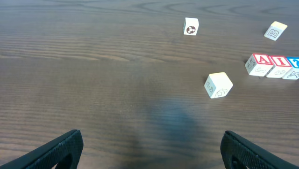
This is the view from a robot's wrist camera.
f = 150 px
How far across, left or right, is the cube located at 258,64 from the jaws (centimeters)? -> right 19.7 cm
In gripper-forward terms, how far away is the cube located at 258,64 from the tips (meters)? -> roughly 0.192 m
